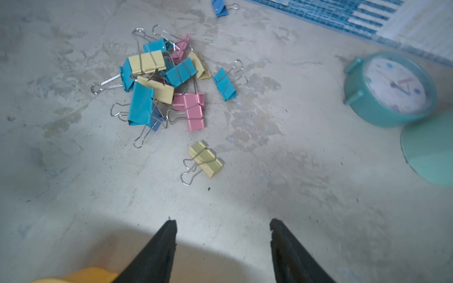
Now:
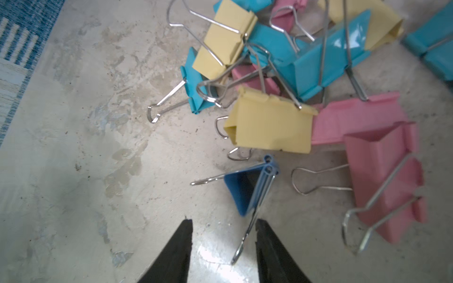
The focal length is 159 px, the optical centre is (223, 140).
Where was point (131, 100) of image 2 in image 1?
[76, 78]
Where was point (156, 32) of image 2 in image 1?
[103, 43]
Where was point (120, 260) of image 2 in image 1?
[55, 174]
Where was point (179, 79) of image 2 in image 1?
[117, 73]
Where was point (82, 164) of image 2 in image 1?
[17, 116]
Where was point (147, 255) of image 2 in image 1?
[79, 166]
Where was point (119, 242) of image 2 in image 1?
[55, 163]
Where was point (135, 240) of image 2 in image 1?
[70, 159]
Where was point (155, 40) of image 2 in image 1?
[102, 48]
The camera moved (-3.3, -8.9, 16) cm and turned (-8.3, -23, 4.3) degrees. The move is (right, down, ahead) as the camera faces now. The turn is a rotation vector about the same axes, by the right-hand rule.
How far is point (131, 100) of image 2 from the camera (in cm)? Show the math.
Match in image 1: (76, 78)
Lens distortion: small, but non-square pixels can throw off triangulation
Depth ≈ 19.1 cm
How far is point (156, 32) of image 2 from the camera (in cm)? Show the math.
Match in image 1: (103, 43)
Lens distortion: small, but non-square pixels can throw off triangulation
Depth ≈ 19.8 cm
